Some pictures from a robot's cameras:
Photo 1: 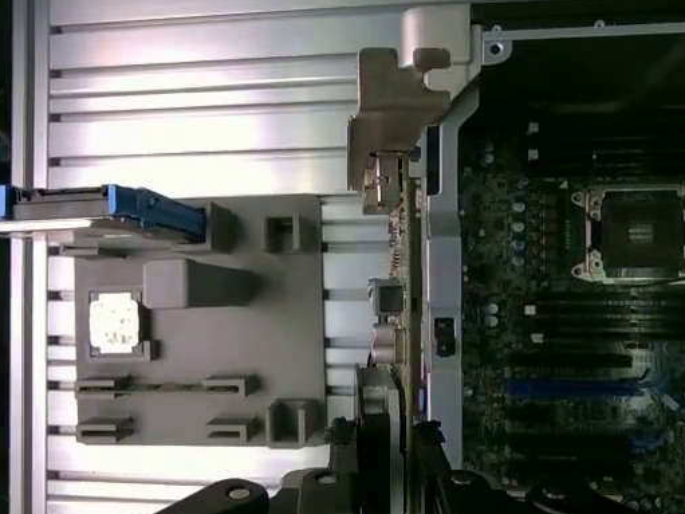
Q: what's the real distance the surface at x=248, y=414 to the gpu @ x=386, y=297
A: Around 325 mm.
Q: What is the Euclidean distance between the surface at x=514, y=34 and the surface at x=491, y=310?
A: I'd say 203 mm.
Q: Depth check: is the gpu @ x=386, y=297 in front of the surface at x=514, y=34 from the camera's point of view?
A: Yep
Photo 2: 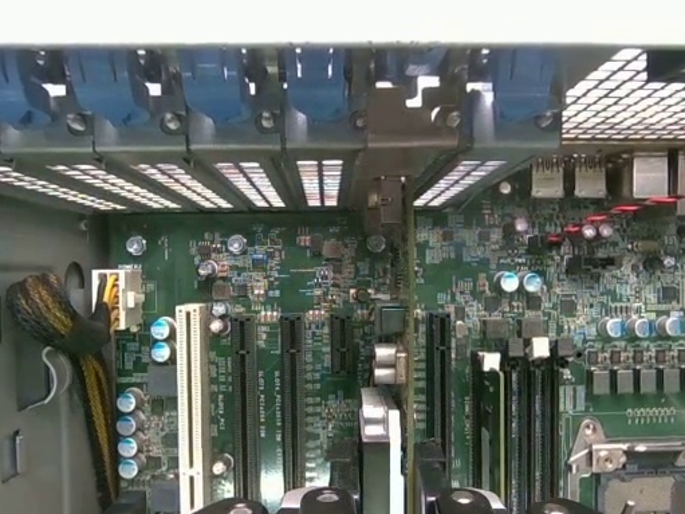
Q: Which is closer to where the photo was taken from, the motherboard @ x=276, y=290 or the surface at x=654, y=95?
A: The surface at x=654, y=95 is the nearer one.
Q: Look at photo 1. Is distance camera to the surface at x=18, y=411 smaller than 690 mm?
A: Yep
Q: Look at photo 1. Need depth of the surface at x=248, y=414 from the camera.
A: 444 mm from the camera.
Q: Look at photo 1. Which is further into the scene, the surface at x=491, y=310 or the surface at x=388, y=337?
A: My answer is the surface at x=491, y=310.
